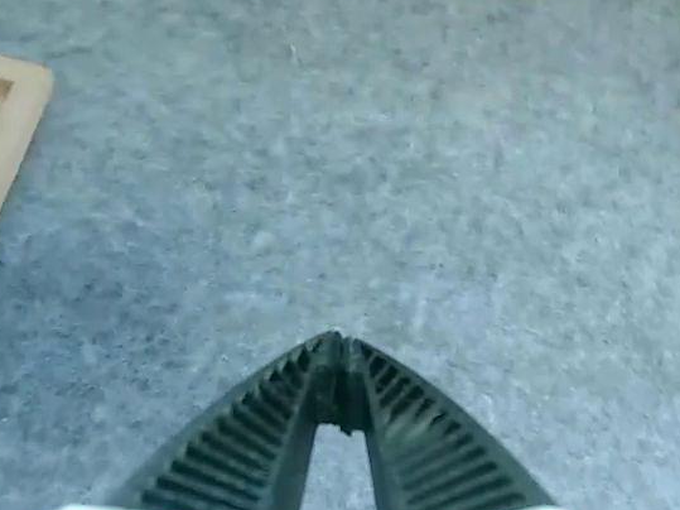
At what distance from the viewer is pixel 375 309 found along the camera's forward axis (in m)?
0.220

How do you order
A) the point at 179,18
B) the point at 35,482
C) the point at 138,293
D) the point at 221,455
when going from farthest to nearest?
the point at 179,18
the point at 138,293
the point at 35,482
the point at 221,455

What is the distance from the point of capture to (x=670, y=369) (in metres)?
0.235

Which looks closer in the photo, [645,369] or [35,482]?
[35,482]

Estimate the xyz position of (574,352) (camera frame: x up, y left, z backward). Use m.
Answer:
(-0.040, -0.097, -0.230)

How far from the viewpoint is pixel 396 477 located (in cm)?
8.5

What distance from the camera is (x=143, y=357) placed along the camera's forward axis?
199 millimetres

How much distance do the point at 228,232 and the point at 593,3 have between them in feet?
0.782

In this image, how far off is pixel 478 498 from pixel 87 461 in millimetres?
146

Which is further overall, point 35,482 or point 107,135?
point 107,135

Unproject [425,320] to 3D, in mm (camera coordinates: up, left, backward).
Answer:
(-26, -34, -222)

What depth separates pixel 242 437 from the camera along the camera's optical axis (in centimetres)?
9.4

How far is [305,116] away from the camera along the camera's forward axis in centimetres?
24.5

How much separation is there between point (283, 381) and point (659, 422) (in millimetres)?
188

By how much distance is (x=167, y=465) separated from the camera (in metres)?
0.088

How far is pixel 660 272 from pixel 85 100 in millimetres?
255

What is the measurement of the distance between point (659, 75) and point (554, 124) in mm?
81

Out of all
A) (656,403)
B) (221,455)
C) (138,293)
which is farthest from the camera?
(656,403)

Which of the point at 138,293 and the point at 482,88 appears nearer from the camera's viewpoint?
the point at 138,293

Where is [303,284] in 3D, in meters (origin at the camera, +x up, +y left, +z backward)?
(-0.011, 0.014, -0.218)

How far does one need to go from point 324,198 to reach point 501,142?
0.090 metres

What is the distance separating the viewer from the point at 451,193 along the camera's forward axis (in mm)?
245

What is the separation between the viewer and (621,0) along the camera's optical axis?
308 mm
